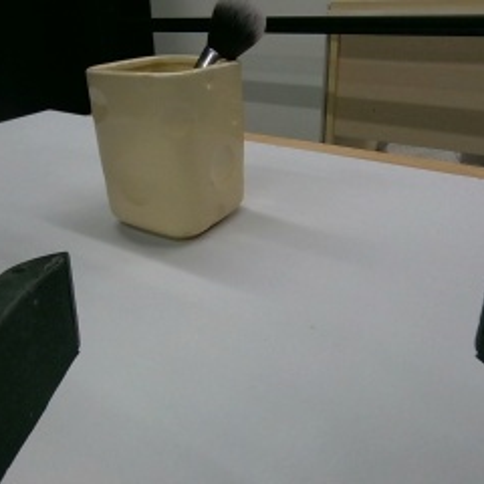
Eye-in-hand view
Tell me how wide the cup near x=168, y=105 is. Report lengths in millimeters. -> Looks like 97 mm.
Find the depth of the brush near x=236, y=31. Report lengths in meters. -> Somewhere near 0.276 m.
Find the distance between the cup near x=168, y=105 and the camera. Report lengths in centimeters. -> The camera is 25.1 cm from the cup near x=168, y=105.
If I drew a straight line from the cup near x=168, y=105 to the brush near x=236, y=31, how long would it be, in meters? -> About 0.072 m, straight-line.
